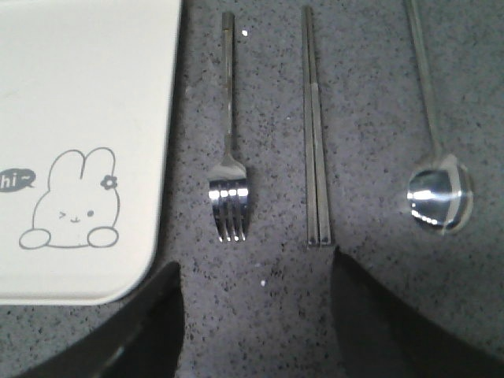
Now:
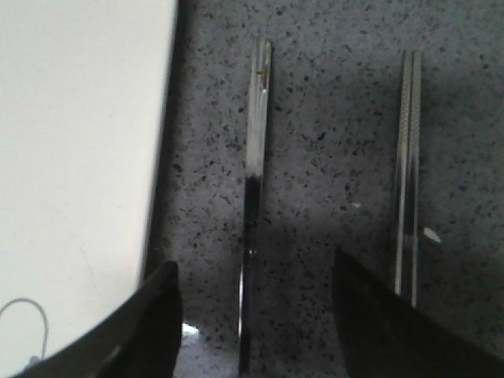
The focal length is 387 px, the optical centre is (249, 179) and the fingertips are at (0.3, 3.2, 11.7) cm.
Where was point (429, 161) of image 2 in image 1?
[321, 52]
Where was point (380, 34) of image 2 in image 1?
[289, 2]
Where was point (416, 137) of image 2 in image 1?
[312, 42]
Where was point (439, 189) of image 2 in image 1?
[328, 64]
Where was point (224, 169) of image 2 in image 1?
[211, 73]
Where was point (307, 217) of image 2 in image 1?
[259, 88]
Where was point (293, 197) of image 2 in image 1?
[250, 80]
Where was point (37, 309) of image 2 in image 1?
[110, 152]
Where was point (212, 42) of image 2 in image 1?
[201, 18]
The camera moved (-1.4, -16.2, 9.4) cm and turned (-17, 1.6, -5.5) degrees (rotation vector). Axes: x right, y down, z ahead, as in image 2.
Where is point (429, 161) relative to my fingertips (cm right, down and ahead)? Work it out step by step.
Match in image 1: (321, 52)
Lens distortion: small
With the camera's turn undone = (321, 52) rotated by (17, -1.6, 5.5) degrees = (340, -83)
Parallax in y = -83 - 161 = -244 px
Pixels from centre = -83 - 179 = -262 px
Depth = (focal length * move down - pixels from centre * move ahead) / parallax = (387 * (-16.2) - (-262) * 9.4) / (-244) = (-6269.4 - (-2462.8)) / (-244) = -3806.6 / (-244) = 15.6 cm
Right of the camera = (x - centre x) * depth / focal length = (429 - 249) * 15.6 / 387 = 7.3 cm
Down from the camera = (y - centre y) * depth / focal length = (161 - 179) * 15.6 / 387 = -0.7 cm
From the fingertips = (right, down, depth) - fingertips = (7.3, -0.7, 15.6) - (0.3, 3.2, 11.7) = (7.0, -3.9, 3.9) cm
Between the fingers? no
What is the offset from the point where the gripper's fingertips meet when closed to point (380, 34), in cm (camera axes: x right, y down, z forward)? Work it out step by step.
Match in image 1: (289, 2)
Lens distortion: small
With the camera's turn undone = (289, 2) rotated by (17, -1.6, 5.5) degrees = (312, -157)
Parallax in y = -157 - 34 = -191 px
Pixels from centre = -157 - 179 = -336 px
Depth = (focal length * move down - pixels from centre * move ahead) / parallax = (387 * (-16.2) - (-336) * 9.4) / (-191) = (-6269.4 - (-3158.4)) / (-191) = -3111 / (-191) = 16.3 cm
Right of the camera = (x - centre x) * depth / focal length = (380 - 249) * 16.3 / 387 = 5.5 cm
Down from the camera = (y - centre y) * depth / focal length = (34 - 179) * 16.3 / 387 = -6.1 cm
From the fingertips = (right, down, depth) - fingertips = (5.5, -6.1, 16.3) - (0.3, 3.2, 11.7) = (5.2, -9.3, 4.6) cm
Between the fingers? no
